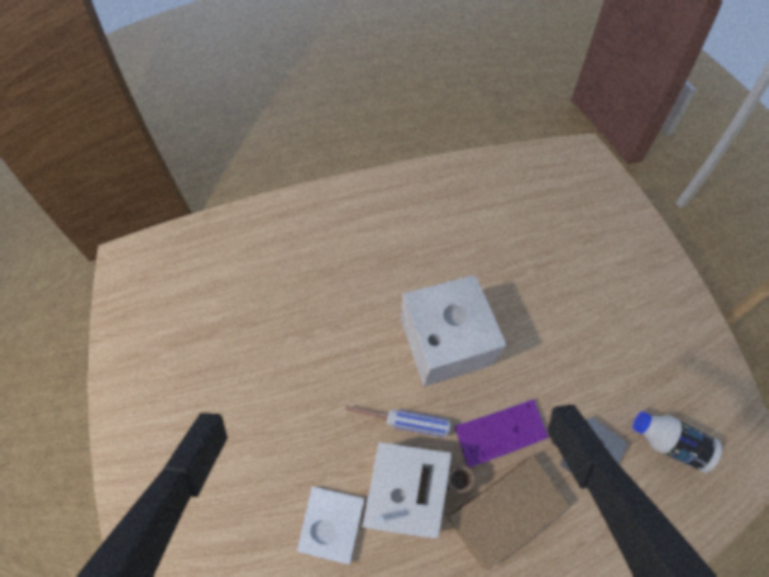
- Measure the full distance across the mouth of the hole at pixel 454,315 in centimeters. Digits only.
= 3.0
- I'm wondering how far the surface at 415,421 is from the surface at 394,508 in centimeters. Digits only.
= 11.6
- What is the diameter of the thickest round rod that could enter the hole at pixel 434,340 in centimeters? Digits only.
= 1.6
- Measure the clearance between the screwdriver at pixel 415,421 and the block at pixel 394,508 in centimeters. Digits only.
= 2.5
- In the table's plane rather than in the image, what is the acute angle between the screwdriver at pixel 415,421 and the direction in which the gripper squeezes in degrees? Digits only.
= 13
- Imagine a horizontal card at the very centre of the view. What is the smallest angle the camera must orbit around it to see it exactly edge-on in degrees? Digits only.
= 60
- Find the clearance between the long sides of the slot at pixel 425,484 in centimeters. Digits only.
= 1.4
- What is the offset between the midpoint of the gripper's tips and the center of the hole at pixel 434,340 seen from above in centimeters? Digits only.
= 17.2
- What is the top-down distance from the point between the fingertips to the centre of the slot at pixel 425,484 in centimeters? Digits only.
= 4.5
